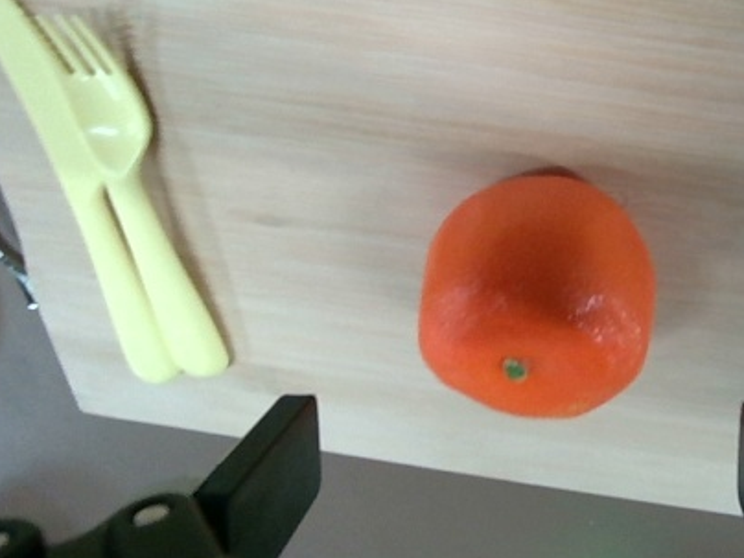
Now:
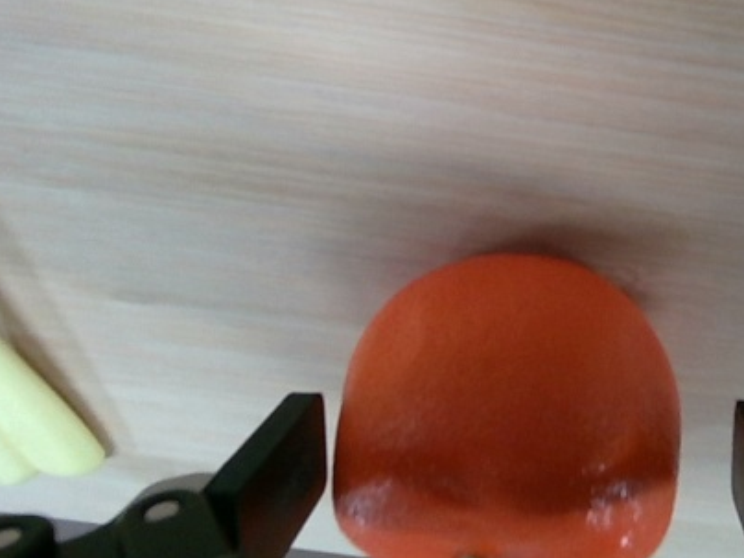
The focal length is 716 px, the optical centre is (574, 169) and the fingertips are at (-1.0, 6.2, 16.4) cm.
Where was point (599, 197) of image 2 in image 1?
[599, 136]
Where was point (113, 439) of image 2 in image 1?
[235, 348]
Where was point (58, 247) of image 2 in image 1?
[225, 181]
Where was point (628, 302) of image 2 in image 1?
[618, 208]
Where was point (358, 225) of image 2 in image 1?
[435, 160]
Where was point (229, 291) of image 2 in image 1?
[339, 215]
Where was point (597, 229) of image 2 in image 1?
[598, 160]
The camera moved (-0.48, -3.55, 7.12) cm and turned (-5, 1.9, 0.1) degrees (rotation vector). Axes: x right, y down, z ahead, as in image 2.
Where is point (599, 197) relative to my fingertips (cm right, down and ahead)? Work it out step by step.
Same point in image 1: (599, 136)
Lens distortion: small
Without the rotation = (599, 136) rotated by (5, -1.9, -0.1) degrees = (575, 73)
Shift in y = 73 - 197 = -124 px
Pixels from centre = 73 - 169 = -96 px
Depth = (focal length × move down - pixels from centre × move ahead) / shift = (716 × (-3.55) - (-96) × 7.12) / (-124) = (-2541.8 - (-683.52)) / (-124) = -1858.28 / (-124) = 15.0 cm
Right of the camera = (x - centre x) × depth / focal length = (599 - 574) × 15.0 / 716 = 0.5 cm
Down from the camera = (y - centre y) × depth / focal length = (197 - 169) × 15.0 / 716 = 0.6 cm
From the fingertips = (right, down, depth) - fingertips = (0.5, 0.6, 15.0) - (-1.0, 6.2, 16.4) = (1.5, -5.6, -1.4) cm
Between the fingers? no
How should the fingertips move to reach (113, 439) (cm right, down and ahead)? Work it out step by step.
Same point in image 1: (235, 348)
Lens distortion: small
Without the rotation = (235, 348) rotated by (5, -1.9, -0.1) degrees = (212, 286)
Shift in y = 286 - 439 = -153 px
Pixels from centre = 286 - 169 = 117 px
Depth = (focal length × move down - pixels from centre × move ahead) / shift = (716 × (-3.55) - 117 × 7.12) / (-153) = (-2541.8 - 833.04) / (-153) = -3374.84 / (-153) = 22.1 cm
Right of the camera ≈ -14.5 cm
Down from the camera ≈ 8.4 cm
From the fingertips = (right, down, depth) - fingertips = (-14.5, 8.4, 22.1) - (-1.0, 6.2, 16.4) = (-13.5, 2.2, 5.7) cm
Between the fingers? no
